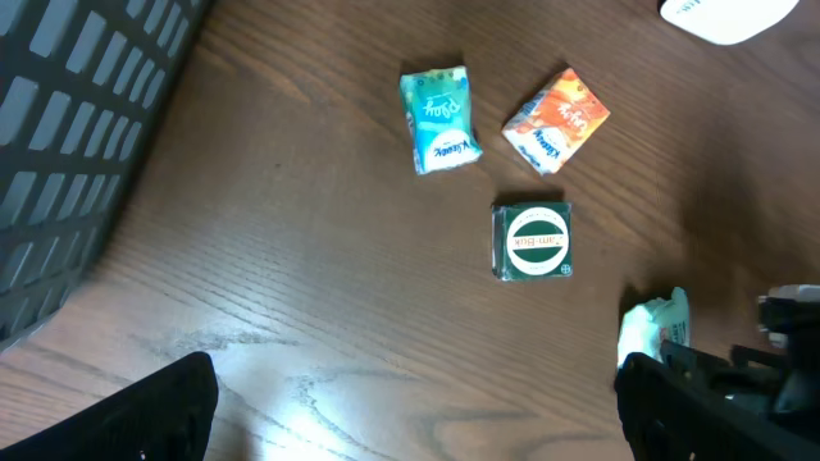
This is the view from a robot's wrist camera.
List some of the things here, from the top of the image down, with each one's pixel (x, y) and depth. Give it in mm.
- gray plastic basket: [85, 83], 186 mm
- teal candy packet: [436, 103], 312 mm
- orange juice box: [552, 126], 333 mm
- dark green box: [531, 240], 342 mm

